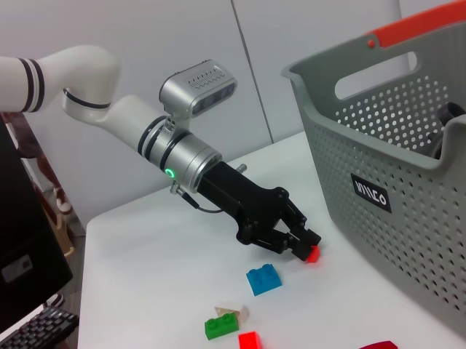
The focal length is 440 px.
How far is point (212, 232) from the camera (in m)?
0.628
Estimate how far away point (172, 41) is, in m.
0.779
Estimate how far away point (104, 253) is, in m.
0.678
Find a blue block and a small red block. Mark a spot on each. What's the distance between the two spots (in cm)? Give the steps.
Blue block: pixel (264, 279), depth ≈ 47.7 cm
Small red block: pixel (314, 254), depth ≈ 49.3 cm
Difference across the image ≈ 6.2 cm
Depth difference = 49.3 − 47.7 = 1.6 cm
Total distance = √(difference across the image² + depth difference²) = √(6.2² + 1.6²) = 6.4 cm
